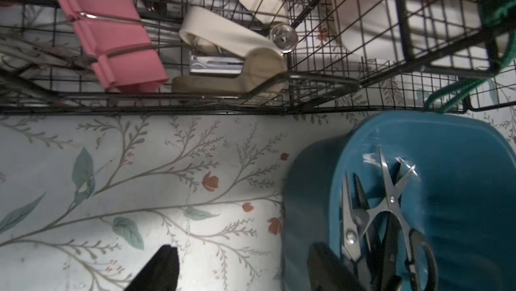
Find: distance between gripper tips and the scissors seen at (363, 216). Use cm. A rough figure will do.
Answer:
around 12 cm
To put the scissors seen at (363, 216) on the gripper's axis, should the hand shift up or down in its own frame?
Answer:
down
